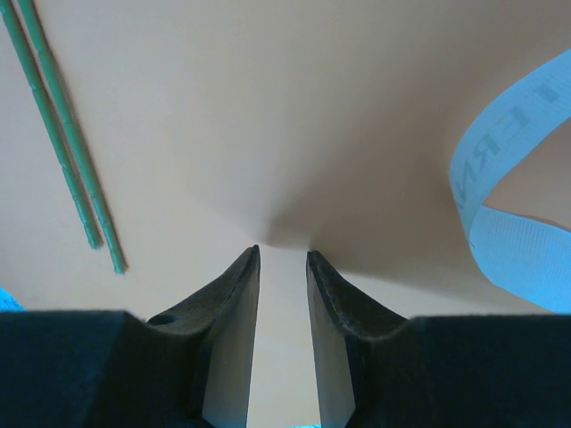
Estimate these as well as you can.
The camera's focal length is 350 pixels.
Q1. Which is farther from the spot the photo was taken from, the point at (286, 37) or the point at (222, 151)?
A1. the point at (222, 151)

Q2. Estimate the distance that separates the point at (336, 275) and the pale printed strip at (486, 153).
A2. about 5.5 cm

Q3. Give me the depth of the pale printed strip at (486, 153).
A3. about 9.3 cm

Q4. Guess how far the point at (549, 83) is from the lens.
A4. about 8.8 cm

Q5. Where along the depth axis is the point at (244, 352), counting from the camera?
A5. about 9.7 cm

